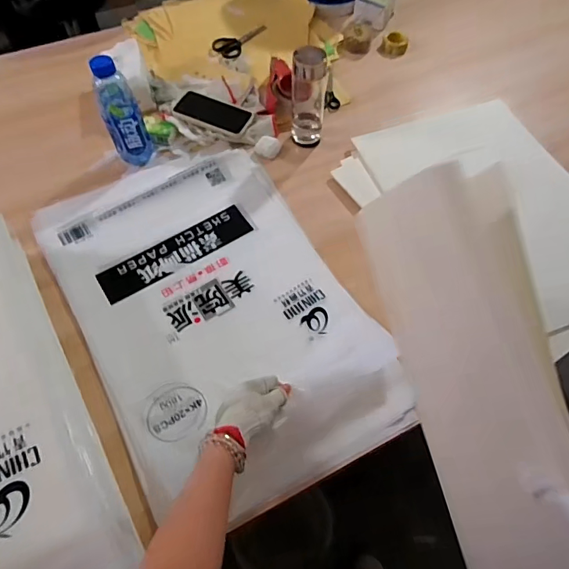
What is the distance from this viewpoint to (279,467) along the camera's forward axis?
597mm

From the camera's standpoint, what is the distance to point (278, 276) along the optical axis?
2.491ft

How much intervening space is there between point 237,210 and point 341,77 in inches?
17.86

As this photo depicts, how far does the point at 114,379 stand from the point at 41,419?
0.604ft

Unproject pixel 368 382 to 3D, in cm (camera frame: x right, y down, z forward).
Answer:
(12.6, 14.7, 65.1)

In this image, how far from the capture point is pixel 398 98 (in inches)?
39.00

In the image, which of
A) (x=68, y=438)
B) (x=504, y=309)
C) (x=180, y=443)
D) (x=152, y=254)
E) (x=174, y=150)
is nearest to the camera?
(x=504, y=309)

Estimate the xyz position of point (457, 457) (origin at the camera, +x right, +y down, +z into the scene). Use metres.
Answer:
(0.193, 0.194, 0.485)

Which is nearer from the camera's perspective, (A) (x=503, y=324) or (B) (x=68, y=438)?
(A) (x=503, y=324)

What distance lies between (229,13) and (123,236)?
2.259 ft

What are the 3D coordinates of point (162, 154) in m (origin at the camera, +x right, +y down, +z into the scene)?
(-0.250, -0.267, 0.913)

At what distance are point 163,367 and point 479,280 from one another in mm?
473

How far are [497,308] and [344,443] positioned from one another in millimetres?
305

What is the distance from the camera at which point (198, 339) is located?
705mm

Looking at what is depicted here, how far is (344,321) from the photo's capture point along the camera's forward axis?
2.315ft

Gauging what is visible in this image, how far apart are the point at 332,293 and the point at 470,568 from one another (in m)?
0.414

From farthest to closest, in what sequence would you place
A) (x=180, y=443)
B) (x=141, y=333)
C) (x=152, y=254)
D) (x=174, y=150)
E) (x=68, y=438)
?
(x=174, y=150) > (x=152, y=254) > (x=141, y=333) > (x=180, y=443) > (x=68, y=438)

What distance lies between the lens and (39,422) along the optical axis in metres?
0.478

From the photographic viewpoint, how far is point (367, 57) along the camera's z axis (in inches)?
41.87

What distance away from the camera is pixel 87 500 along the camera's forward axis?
0.459m

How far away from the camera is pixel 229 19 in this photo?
1.095 meters

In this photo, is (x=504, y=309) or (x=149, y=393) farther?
(x=149, y=393)

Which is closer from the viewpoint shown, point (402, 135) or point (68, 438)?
point (68, 438)
